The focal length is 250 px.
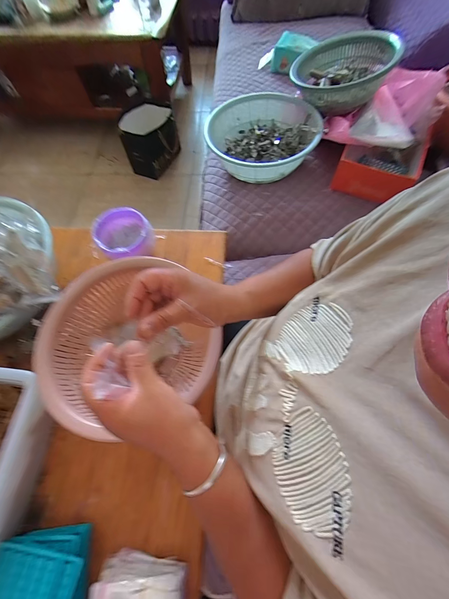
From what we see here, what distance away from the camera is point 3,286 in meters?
0.42

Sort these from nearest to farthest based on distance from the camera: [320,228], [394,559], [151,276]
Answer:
[394,559] < [151,276] < [320,228]

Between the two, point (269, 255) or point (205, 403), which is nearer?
point (205, 403)

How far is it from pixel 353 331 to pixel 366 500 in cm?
12.8

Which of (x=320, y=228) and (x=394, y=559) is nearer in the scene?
(x=394, y=559)

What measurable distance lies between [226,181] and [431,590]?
2.802ft

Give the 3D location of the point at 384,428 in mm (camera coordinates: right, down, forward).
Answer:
(117, 94, 184)

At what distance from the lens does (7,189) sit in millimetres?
1536

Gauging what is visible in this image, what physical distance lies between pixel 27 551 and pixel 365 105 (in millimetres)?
1139

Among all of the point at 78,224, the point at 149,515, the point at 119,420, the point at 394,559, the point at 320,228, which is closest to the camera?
the point at 394,559

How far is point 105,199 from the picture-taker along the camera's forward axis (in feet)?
4.53

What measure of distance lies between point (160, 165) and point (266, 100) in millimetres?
762

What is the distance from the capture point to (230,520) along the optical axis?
0.797ft

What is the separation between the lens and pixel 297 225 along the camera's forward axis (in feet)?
2.35

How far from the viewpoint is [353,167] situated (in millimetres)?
654

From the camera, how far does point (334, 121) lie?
697 millimetres

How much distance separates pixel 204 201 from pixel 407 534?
0.84m

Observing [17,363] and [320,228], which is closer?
[17,363]

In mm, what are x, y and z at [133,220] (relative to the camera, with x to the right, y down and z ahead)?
(-197, -171, 549)

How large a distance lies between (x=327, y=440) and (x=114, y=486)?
1.284 feet

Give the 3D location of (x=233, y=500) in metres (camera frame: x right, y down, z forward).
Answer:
(0.009, 0.199, 0.250)

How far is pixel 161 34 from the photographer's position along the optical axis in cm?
116.4

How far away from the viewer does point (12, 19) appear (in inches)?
45.66
